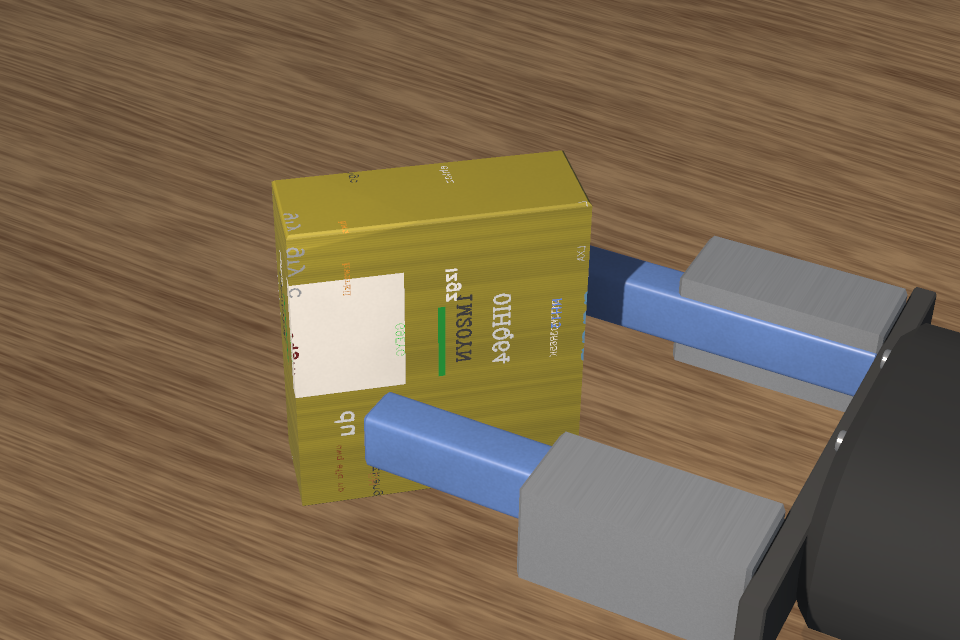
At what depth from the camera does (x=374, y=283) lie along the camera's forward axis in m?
0.422

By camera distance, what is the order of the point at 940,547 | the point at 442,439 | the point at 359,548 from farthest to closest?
1. the point at 359,548
2. the point at 442,439
3. the point at 940,547

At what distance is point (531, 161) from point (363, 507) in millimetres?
1334

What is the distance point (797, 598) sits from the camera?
386mm

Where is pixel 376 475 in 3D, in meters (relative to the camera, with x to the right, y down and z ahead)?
(-0.027, 0.041, 0.458)

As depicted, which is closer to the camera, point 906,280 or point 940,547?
point 940,547

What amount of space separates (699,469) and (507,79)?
1.925 ft

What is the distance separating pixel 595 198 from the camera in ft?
6.522

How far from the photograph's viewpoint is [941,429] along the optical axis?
1.245ft

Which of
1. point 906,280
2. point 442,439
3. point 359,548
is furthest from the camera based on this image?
point 906,280

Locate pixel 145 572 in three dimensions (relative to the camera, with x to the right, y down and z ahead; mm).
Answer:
(-327, 247, 1708)

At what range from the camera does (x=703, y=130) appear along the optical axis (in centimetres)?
204.8

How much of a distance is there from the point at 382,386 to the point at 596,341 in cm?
143.3

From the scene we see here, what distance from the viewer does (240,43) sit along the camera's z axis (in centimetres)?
215.1

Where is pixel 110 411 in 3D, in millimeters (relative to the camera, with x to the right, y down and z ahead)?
(-386, 95, 1824)

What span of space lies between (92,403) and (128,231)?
23.5 cm

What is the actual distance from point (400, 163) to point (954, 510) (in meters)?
1.688

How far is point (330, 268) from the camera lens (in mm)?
417

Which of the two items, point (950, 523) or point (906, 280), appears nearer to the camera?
point (950, 523)

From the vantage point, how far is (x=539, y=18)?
216.8 centimetres

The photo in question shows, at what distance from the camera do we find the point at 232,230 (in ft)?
6.462

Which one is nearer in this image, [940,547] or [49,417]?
[940,547]

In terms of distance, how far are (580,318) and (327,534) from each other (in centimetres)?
131.6
